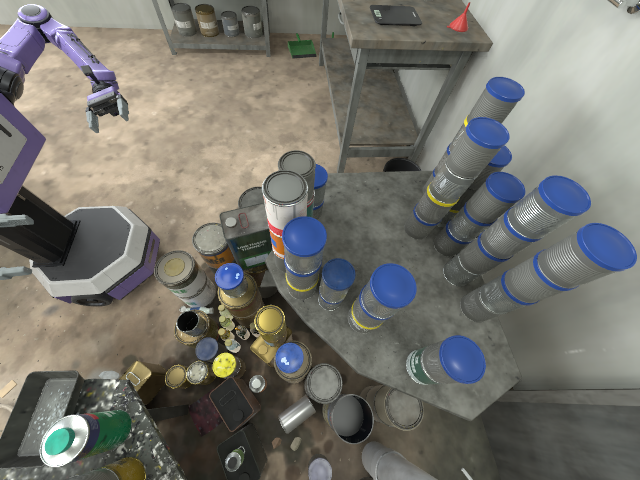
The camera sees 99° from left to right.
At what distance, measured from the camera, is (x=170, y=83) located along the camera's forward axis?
2.340 meters

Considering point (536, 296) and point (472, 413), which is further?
point (472, 413)

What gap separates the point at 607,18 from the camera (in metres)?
0.806

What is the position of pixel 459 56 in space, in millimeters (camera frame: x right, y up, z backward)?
(676, 889, -1330)

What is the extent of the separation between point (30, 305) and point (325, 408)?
157.5 centimetres

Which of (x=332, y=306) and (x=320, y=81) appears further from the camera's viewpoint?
(x=320, y=81)

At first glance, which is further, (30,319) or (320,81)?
(320,81)

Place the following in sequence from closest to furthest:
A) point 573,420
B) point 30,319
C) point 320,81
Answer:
point 573,420 → point 30,319 → point 320,81

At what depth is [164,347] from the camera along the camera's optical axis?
4.460 feet

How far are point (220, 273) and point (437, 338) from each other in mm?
800

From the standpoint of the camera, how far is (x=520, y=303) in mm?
737

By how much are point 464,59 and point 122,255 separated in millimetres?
1902

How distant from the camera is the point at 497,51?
1219 millimetres

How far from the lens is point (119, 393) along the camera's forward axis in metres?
0.736

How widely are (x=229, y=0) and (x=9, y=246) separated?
9.032 ft

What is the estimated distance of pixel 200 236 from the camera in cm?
125.8

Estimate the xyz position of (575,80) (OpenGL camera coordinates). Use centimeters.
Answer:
(84.0, 52.4, -90.2)

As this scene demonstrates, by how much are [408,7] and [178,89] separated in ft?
6.254

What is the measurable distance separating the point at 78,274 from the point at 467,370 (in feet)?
5.169

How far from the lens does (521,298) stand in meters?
0.724

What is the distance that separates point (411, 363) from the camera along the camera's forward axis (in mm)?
817

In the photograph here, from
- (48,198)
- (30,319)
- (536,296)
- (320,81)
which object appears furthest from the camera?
(320,81)

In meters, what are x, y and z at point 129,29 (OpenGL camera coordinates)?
(-1.868, 2.064, -2.691)
